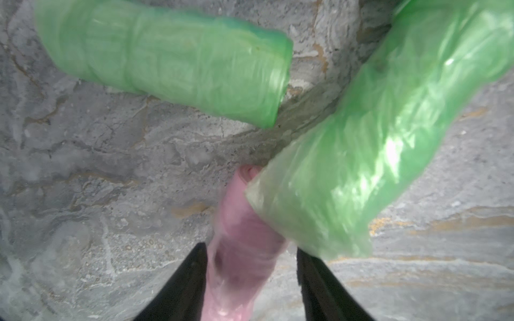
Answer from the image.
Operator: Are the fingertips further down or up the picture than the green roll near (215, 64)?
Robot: Down
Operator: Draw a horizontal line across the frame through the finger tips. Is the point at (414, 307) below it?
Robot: Yes
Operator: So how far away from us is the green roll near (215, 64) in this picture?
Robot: 66mm
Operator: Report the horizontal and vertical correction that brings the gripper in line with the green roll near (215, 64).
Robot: Left by 14mm, up by 85mm
